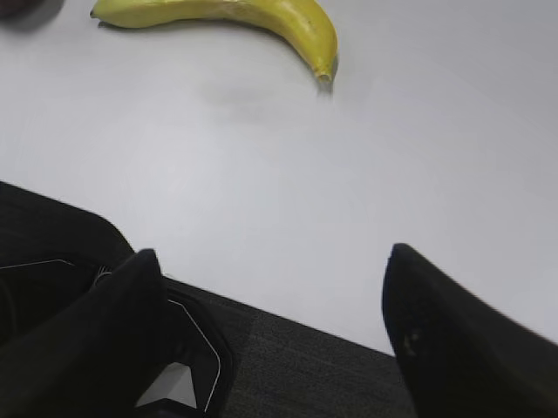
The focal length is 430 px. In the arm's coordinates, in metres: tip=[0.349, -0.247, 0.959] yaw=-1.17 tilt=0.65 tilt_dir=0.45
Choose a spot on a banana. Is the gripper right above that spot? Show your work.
Banana: at (236, 16)
Going straight down, the gripper lands at: (281, 287)
Error right in the image ≈ -0.034 m
Error up in the image ≈ 0.210 m
Image right, in the arm's axes = (cos(yaw), sin(yaw)) = (cos(-1.17), sin(-1.17)) = (0.390, -0.921)
Image up, in the arm's axes = (-sin(yaw), cos(yaw)) = (0.921, 0.390)
Move = error right × image right + error up × image up = -0.034 × (0.390, -0.921) + 0.210 × (0.921, 0.390) = (0.180, 0.113) m
Goal = tip + move = (0.349, -0.247) + (0.180, 0.113) = (0.529, -0.134) m
Length of the move = √(0.180² + 0.113²) = 0.213 m
Lined up (within 0.02 m)? 0.213 ≥ 0.02, so no
